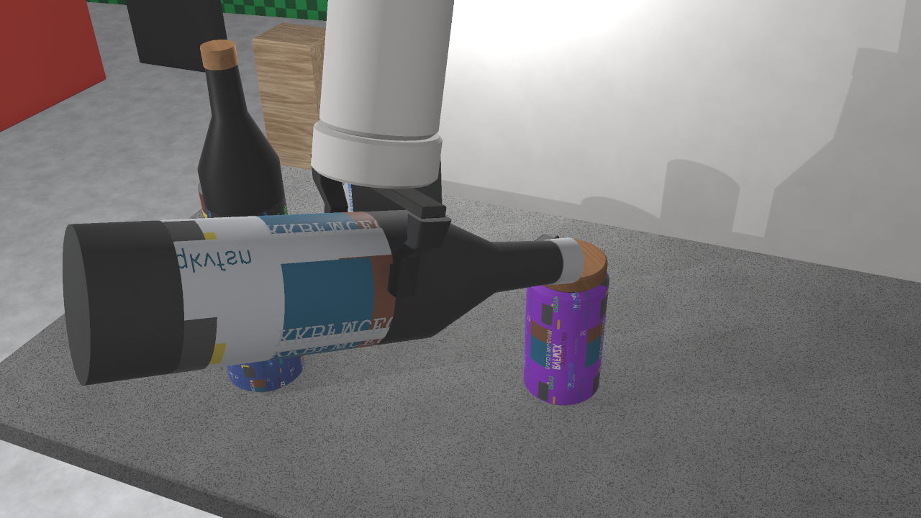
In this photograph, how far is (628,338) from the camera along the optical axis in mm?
861

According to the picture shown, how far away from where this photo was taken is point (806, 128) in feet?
3.75

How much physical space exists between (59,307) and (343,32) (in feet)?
6.10

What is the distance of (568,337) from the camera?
0.73 m

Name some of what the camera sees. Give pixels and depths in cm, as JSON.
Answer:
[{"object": "jar", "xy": [567, 333], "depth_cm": 72.6}]

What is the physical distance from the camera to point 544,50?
1.23m

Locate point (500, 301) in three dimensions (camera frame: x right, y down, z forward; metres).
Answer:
(0.044, 0.046, 0.918)

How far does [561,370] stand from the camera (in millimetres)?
749

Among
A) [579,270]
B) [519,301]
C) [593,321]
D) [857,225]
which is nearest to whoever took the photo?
[579,270]

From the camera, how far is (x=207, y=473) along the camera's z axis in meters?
0.72

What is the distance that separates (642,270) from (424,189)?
0.31 m

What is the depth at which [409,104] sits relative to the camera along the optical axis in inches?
16.41

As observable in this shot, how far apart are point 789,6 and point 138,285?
0.95 metres

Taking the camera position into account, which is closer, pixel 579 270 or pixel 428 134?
pixel 428 134

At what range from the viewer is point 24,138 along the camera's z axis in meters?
2.82

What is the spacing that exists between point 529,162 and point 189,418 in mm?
729

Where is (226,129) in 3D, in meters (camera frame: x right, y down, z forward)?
(-0.210, -0.116, 0.754)

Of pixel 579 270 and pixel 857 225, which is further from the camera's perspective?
pixel 857 225
